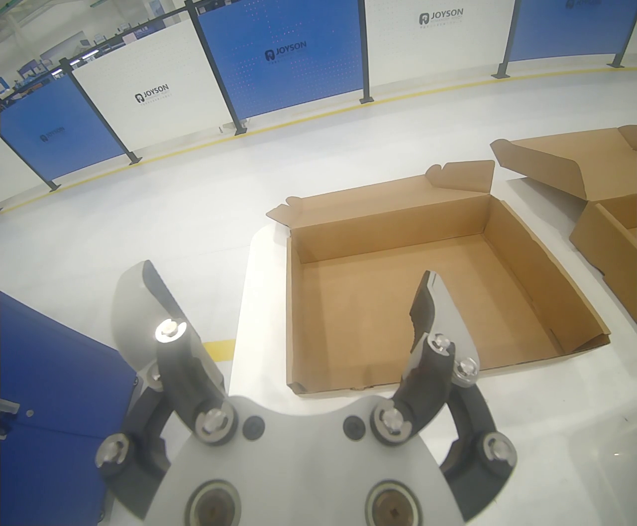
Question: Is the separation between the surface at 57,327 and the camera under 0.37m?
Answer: no

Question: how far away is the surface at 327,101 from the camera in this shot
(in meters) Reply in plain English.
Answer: Relative to the camera, the surface at 327,101 sits at a depth of 2.70m.

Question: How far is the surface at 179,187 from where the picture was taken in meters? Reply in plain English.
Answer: The picture puts the surface at 179,187 at a depth of 2.31m.

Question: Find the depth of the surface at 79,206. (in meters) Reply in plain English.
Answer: The camera sees the surface at 79,206 at a depth of 2.57m.

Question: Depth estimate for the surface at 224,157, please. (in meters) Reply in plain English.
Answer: Seen from the camera, the surface at 224,157 lies at a depth of 2.52m.

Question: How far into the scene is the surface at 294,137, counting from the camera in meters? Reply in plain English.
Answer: The range from the camera to the surface at 294,137 is 2.46m.

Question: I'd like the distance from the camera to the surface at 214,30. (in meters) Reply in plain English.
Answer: From the look of it, the surface at 214,30 is 2.08m from the camera.

